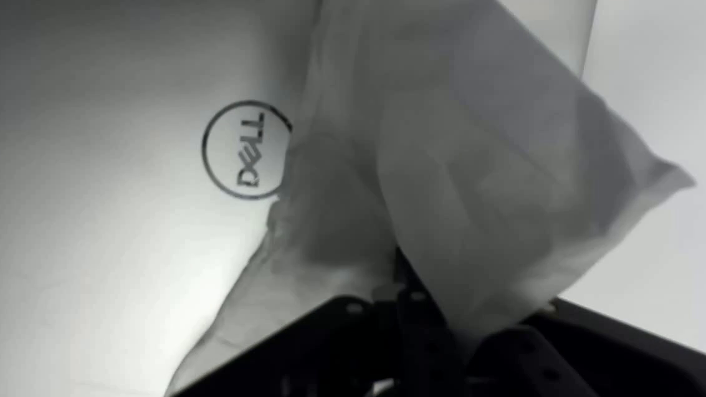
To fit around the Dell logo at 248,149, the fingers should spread three centimetres.
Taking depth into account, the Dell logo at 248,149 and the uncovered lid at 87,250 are eight centimetres apart.
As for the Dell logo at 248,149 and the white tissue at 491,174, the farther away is the Dell logo.
